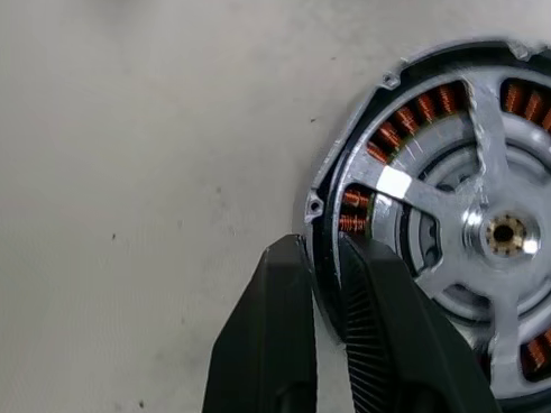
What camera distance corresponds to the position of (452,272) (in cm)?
10.6

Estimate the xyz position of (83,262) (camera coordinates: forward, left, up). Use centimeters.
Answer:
(11.3, 4.9, -1.4)

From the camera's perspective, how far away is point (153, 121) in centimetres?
11.7

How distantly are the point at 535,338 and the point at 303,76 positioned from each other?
0.09 metres

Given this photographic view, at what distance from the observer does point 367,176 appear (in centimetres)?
10.7

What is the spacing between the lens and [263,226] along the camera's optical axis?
0.12m

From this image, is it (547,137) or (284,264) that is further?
(547,137)

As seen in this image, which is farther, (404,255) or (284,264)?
(404,255)

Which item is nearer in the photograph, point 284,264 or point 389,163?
point 284,264

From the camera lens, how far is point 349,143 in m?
0.11

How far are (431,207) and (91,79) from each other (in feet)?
0.30

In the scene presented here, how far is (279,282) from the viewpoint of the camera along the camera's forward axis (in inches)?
2.93

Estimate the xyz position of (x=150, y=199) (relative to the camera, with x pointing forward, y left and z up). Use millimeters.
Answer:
(117, 33, 2)

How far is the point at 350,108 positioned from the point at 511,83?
4.3 centimetres

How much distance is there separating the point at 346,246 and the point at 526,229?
0.05 m

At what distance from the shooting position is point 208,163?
12.1 centimetres

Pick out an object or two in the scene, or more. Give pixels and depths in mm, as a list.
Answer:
- wheel [477, 236]: 105 mm
- motor [428, 109]: 110 mm

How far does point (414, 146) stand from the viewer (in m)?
0.11
